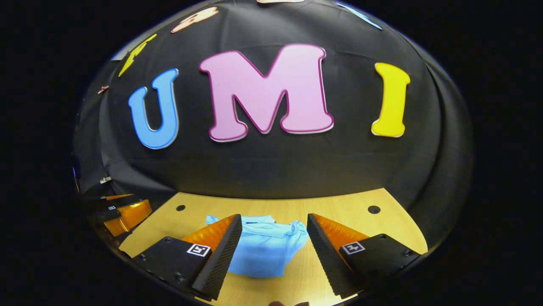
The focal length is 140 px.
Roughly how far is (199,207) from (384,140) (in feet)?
2.580

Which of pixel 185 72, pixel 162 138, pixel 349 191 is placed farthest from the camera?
pixel 349 191

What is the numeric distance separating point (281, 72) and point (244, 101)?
133 millimetres

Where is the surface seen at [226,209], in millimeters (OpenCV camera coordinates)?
(-183, 244, 494)

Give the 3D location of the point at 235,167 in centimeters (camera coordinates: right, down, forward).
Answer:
(-11.8, 3.9, 43.4)

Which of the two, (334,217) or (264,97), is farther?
(334,217)

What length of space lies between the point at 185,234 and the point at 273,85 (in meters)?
0.605

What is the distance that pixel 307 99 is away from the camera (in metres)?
0.318

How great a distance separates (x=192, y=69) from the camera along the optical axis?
10.38 inches

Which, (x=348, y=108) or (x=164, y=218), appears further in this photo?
(x=164, y=218)

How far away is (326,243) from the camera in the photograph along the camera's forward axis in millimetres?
79

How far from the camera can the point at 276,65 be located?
0.276 meters

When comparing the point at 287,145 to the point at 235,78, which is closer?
the point at 235,78

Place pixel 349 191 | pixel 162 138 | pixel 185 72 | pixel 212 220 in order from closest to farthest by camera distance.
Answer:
pixel 185 72, pixel 162 138, pixel 212 220, pixel 349 191

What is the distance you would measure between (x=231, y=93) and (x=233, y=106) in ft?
0.137

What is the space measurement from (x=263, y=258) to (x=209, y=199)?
0.400 m

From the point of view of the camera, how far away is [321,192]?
49.7 cm

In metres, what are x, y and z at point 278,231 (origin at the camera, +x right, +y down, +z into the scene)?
(0.020, 0.270, 0.374)

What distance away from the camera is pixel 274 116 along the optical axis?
1.121ft

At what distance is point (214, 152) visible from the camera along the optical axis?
1.314ft

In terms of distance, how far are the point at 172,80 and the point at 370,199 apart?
87.2 cm

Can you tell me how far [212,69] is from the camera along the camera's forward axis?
273 millimetres

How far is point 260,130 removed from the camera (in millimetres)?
360
